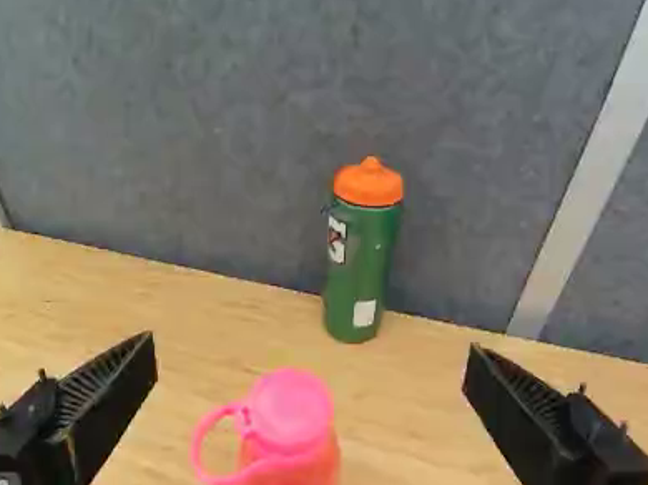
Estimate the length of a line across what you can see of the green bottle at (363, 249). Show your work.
Real size: about 6.7 cm
Edges: (328, 244), (390, 253)
Apparent size = sqrt((390 - 328)^2 + (253 - 244)^2) = 63 px
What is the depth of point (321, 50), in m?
0.41
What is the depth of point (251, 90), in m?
0.46
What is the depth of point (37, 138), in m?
0.58
